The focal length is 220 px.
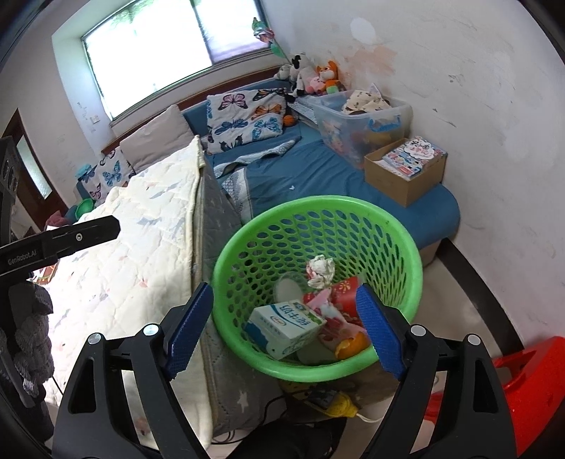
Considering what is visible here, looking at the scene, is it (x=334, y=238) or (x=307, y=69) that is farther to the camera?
(x=307, y=69)

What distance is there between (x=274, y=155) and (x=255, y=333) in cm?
100.1

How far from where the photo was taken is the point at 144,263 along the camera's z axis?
29.1cm

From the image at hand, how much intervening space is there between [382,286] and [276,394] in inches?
10.35

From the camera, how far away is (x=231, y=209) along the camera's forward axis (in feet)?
2.22

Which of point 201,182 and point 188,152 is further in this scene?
point 188,152

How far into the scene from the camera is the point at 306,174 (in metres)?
0.91

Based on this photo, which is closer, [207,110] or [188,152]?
[188,152]

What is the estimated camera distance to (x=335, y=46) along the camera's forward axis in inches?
35.53

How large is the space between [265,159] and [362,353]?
3.493 feet

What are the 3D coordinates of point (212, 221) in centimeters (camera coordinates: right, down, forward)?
(-13.9, -1.3, 40.7)

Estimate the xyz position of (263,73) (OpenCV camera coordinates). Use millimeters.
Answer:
(-188, -1395, 1603)

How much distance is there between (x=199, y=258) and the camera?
0.931ft

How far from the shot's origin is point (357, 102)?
0.76 meters

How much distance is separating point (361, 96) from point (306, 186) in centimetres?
45.4

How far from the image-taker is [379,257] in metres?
0.32

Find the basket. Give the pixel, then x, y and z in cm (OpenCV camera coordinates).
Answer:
(388, 226), at (14.5, -0.2, 27.9)

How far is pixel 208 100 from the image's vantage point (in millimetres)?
1372
